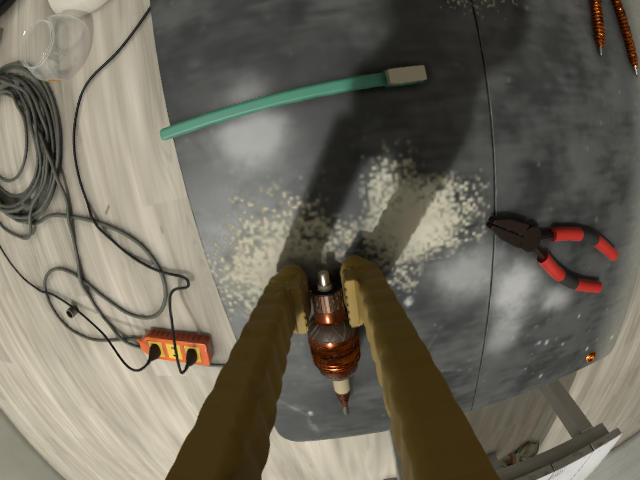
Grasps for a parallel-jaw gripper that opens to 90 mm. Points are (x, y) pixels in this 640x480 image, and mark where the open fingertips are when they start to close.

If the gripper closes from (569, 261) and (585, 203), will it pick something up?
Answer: Yes

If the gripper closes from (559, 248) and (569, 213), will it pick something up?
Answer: Yes

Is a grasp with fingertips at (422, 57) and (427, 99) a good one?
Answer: No

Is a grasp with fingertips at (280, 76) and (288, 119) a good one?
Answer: Yes

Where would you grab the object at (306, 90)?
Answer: [[280, 74], [291, 120]]

